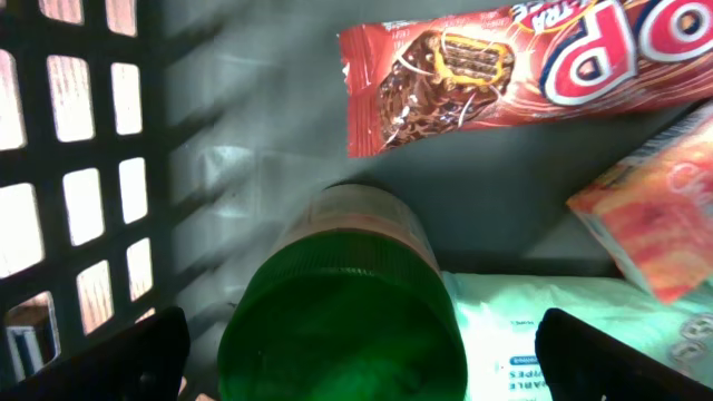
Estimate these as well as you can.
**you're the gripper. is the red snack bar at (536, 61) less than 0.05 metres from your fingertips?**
No

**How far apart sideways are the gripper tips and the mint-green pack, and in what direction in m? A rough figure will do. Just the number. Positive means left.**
-0.06

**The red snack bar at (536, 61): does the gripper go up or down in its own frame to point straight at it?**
up

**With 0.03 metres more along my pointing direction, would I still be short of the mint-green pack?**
Yes

